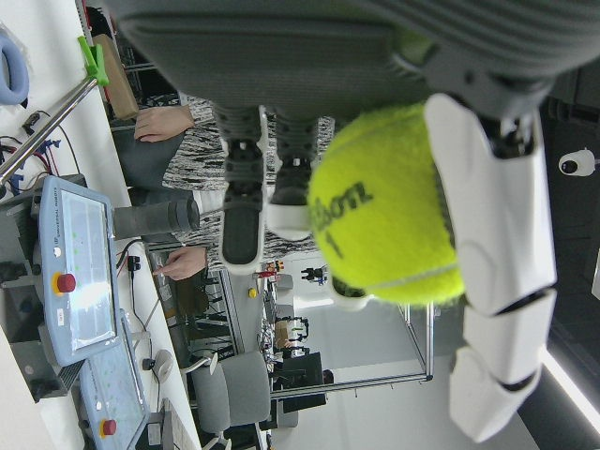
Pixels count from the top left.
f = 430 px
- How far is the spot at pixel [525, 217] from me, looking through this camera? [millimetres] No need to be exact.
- 73 mm
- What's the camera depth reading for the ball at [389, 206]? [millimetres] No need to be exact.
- 103 mm
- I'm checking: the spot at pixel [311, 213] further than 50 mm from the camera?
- yep
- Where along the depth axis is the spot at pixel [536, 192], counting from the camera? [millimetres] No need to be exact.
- 72 mm
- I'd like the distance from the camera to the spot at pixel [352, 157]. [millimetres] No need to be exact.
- 105 mm
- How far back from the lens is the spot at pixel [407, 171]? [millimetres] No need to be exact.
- 100 mm
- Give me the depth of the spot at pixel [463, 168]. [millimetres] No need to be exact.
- 75 mm
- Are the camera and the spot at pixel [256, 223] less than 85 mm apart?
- nope
